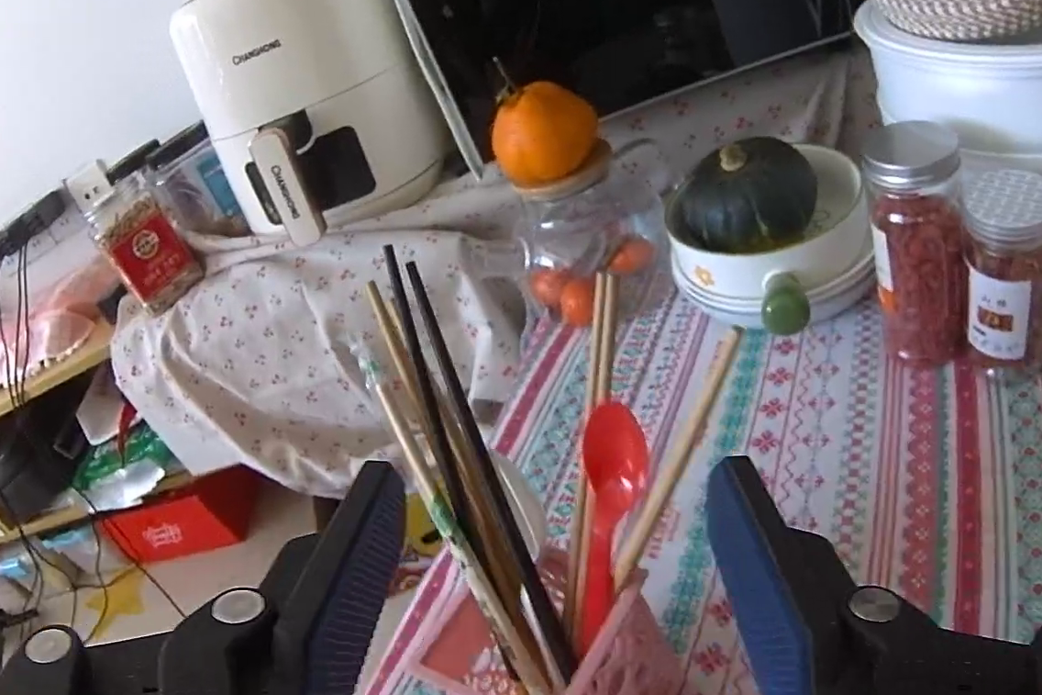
A grasp on the dark green squash at (747, 198) requires a jaw opening of about 106 mm.
The real-world distance between the long black chopstick at (543, 609) and the dark green squash at (747, 198) is approximately 305 mm.
The depth of the dark green squash at (747, 198) is 448 mm.
